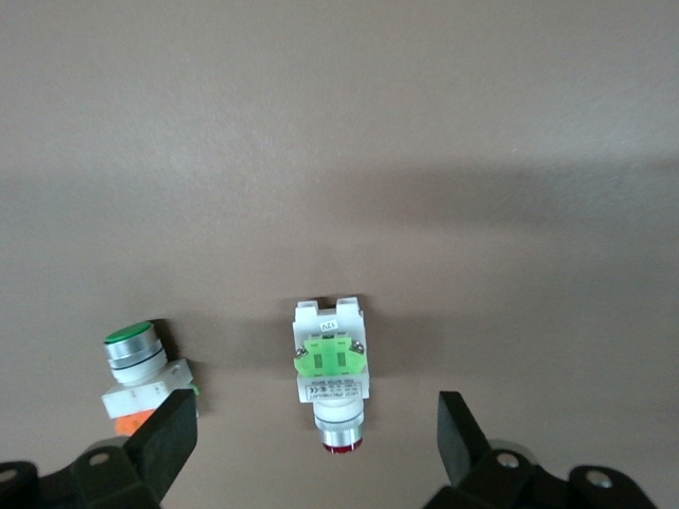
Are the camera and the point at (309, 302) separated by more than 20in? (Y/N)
N
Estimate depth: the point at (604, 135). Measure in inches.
I'd say 8.2in.
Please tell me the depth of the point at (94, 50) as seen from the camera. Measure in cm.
It's 21.1cm away.
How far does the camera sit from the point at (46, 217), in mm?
Roughly 230mm.
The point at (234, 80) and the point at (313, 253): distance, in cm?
Close to 9.9cm.
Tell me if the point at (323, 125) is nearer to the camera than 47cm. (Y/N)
Y
